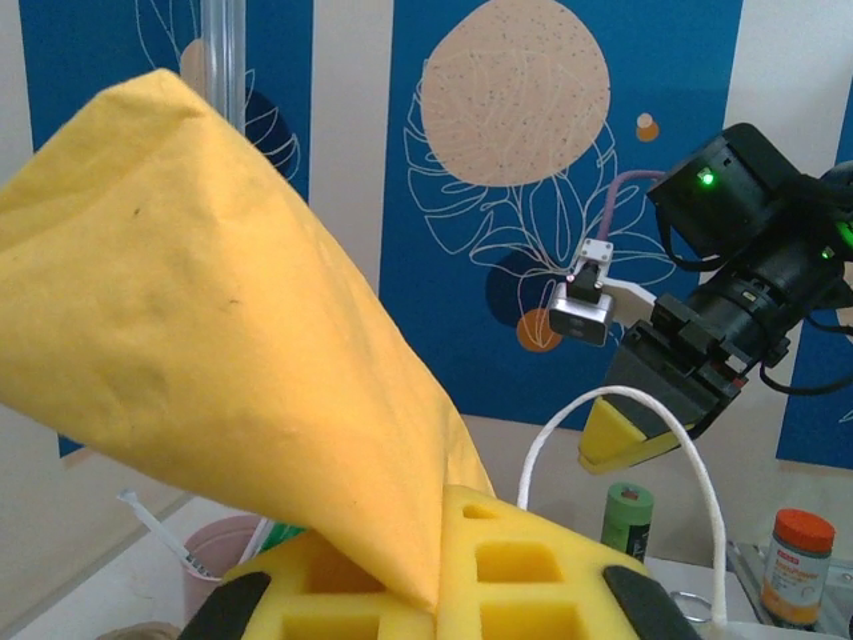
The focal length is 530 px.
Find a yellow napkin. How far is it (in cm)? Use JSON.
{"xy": [193, 332], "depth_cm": 6.6}
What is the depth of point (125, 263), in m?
0.070
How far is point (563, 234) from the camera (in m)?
0.680
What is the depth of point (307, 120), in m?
0.728
